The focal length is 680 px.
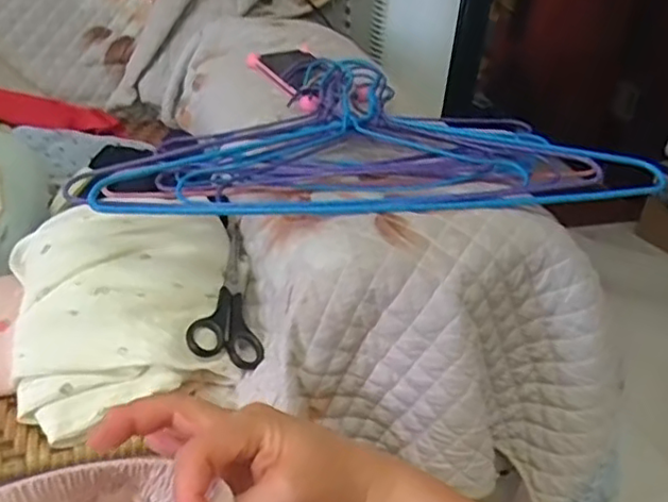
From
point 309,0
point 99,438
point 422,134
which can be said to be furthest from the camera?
point 309,0

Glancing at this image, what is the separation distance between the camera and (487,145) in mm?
599

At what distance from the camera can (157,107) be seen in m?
1.060

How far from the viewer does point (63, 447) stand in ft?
1.701

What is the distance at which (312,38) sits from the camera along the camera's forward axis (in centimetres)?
94.1

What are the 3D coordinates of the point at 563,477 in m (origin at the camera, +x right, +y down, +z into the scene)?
(0.210, 0.206, 0.612)

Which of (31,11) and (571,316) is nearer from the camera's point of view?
(571,316)

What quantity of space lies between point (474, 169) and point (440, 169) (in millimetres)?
29

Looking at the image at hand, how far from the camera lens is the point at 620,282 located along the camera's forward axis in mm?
1641

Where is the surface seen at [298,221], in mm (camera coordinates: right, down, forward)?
(-28, -24, 555)

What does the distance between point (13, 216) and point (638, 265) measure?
1403 millimetres

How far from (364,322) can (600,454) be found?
26.6 cm

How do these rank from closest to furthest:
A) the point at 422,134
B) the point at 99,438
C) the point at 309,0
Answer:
the point at 99,438
the point at 422,134
the point at 309,0

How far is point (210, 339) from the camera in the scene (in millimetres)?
559

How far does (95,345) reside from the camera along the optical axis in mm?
538

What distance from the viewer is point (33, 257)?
24.73 inches

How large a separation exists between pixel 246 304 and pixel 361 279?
0.566ft

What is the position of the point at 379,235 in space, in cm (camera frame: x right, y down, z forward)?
(3.5, -1.2, 51.7)

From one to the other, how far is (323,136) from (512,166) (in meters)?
0.172

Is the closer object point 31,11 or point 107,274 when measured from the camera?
point 107,274

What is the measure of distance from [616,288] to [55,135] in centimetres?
131.7

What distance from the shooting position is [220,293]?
604 millimetres

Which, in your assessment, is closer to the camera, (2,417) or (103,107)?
(2,417)
